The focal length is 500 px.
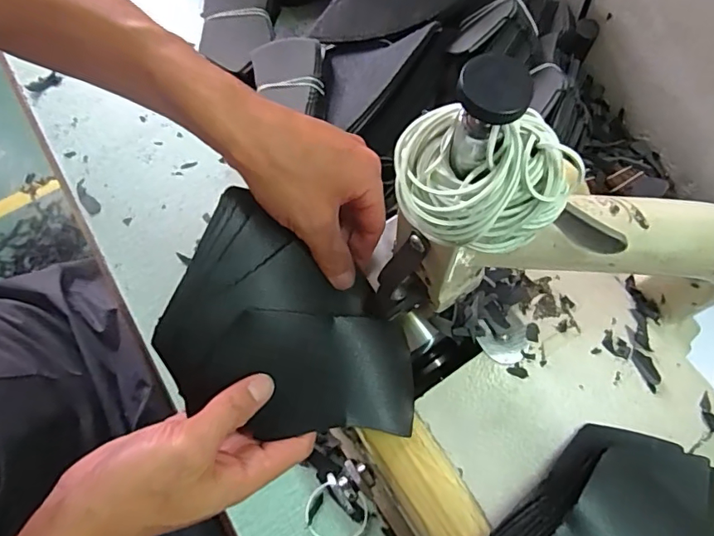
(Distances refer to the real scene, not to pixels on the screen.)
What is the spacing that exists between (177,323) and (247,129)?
12.4 centimetres

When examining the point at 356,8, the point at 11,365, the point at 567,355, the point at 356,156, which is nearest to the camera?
the point at 356,156

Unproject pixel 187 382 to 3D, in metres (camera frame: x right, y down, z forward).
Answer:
(-0.101, 0.069, 0.312)

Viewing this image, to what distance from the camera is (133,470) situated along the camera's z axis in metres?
0.260

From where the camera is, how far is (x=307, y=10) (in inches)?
24.44

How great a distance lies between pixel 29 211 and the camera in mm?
1351

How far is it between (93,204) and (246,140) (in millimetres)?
337

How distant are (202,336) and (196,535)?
0.793 ft

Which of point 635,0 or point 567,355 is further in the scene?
point 635,0

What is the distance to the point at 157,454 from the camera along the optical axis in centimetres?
26.3

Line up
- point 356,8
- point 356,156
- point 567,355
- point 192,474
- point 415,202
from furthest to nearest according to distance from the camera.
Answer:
1. point 356,8
2. point 567,355
3. point 356,156
4. point 192,474
5. point 415,202

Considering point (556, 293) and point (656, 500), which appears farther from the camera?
point (556, 293)

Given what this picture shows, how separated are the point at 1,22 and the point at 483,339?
335 millimetres

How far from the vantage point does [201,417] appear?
28.2 cm

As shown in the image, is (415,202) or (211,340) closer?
(415,202)

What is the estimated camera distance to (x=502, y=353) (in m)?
0.335

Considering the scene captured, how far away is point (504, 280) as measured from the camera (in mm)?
352

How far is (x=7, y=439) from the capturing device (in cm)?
37.4

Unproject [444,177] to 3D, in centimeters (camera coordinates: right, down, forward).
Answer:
(3.4, -3.5, 18.7)

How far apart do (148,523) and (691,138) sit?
529 mm

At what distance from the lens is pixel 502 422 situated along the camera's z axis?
318mm

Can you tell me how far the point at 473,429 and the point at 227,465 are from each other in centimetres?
15.1

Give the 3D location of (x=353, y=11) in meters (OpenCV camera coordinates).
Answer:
(-0.002, -0.257, 0.501)
